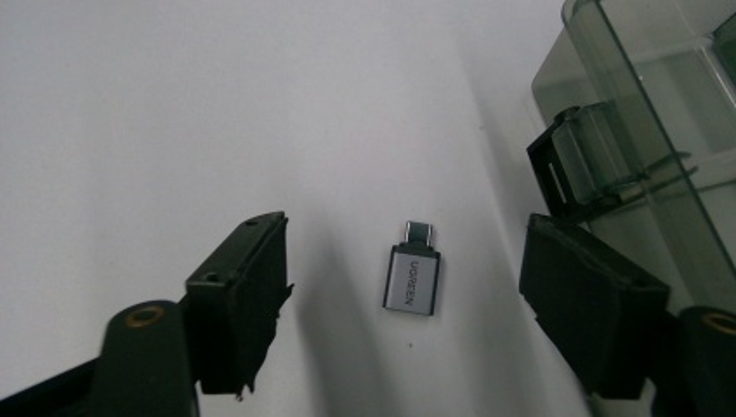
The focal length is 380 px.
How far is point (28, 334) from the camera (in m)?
0.116
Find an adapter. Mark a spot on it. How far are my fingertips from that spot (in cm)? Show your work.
Where the fingertips would meet: pixel (397, 230), depth ≈ 11.2 cm
Adapter: pixel (415, 256), depth ≈ 10.9 cm
Forward = object depth - fingertip depth = 10.9 - 11.2 = -0.3 cm
Right of the fingertips ≈ 0.5 cm
Down from the fingertips ≈ 0.7 cm
Total distance = √(forward² + right² + down²) = √((-0.3)² + 0.5² + 0.7²) = 0.9 cm
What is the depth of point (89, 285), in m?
0.119
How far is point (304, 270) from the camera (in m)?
0.116
